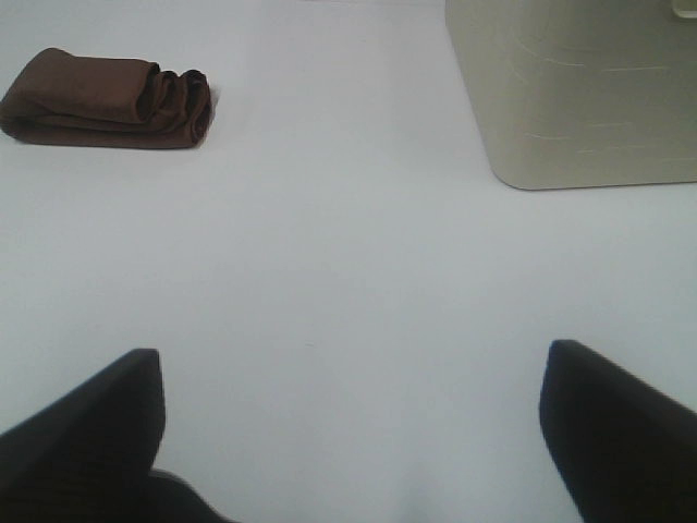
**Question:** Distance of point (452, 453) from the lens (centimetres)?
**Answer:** 33.9 cm

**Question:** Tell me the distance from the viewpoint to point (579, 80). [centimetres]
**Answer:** 38.2 cm

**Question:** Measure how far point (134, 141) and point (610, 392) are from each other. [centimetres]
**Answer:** 49.8 cm

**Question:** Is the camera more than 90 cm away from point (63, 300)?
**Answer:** No

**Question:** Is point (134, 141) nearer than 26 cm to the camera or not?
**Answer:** No

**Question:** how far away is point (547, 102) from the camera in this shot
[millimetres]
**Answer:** 403 mm

